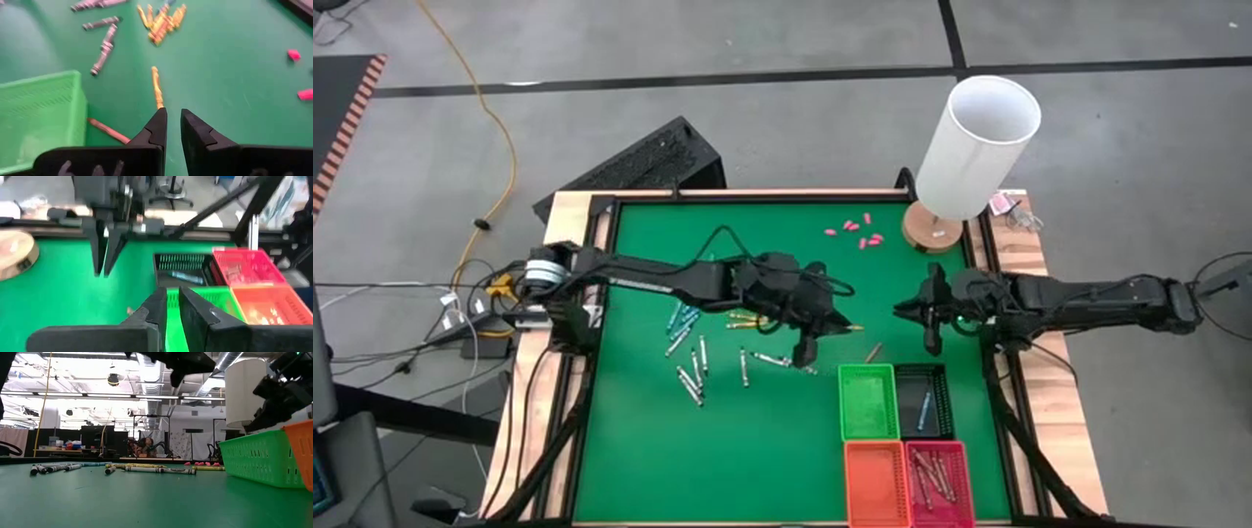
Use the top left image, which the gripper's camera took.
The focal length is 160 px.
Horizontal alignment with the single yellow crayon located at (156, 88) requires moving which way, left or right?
left
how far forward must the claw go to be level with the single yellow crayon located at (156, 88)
roughly 145 millimetres
